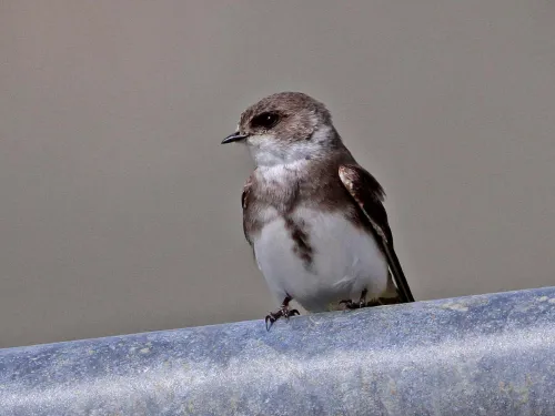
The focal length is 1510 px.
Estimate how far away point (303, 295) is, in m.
0.598
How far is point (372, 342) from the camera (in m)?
0.393
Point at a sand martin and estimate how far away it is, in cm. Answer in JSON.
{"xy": [313, 212], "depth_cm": 56.6}
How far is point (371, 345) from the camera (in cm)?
39.2
